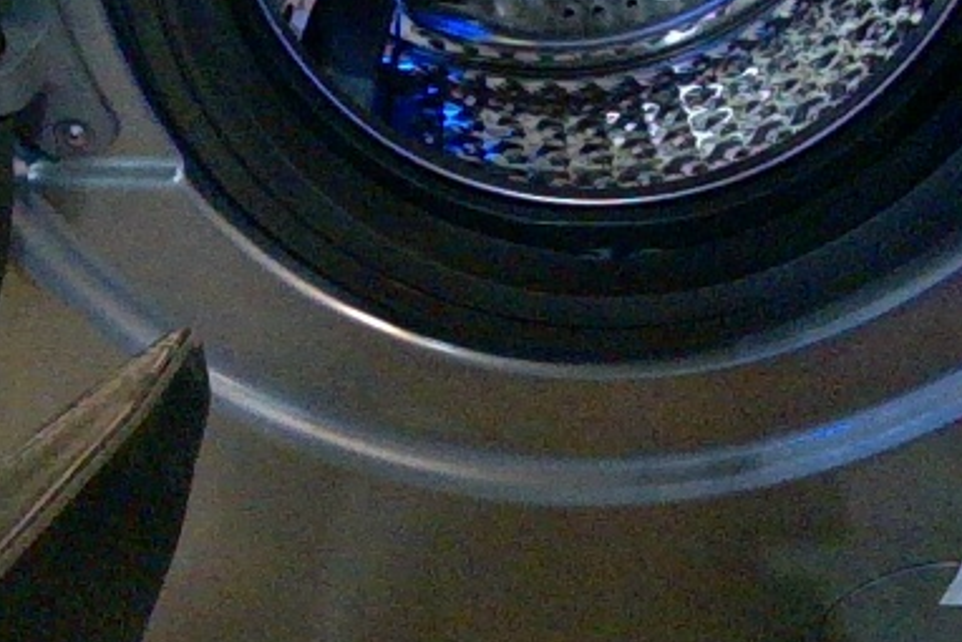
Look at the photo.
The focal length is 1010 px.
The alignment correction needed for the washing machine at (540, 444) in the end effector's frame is 4 mm right and 267 mm down.
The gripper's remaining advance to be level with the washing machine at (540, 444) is 262 mm.
